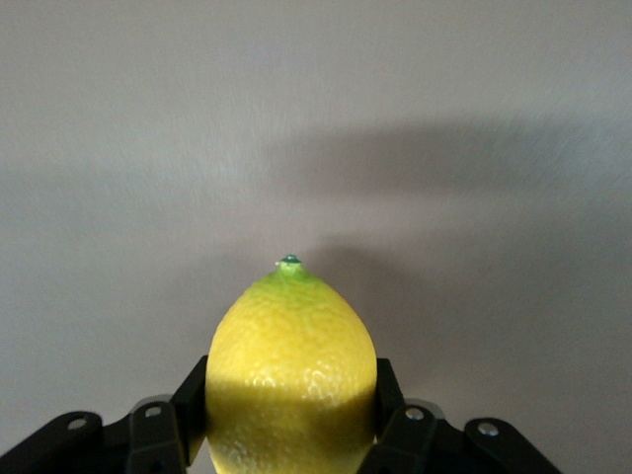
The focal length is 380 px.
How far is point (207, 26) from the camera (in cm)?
16.6
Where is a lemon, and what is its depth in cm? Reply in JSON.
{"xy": [292, 372], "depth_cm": 11.4}
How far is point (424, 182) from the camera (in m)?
0.174
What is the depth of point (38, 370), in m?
0.207
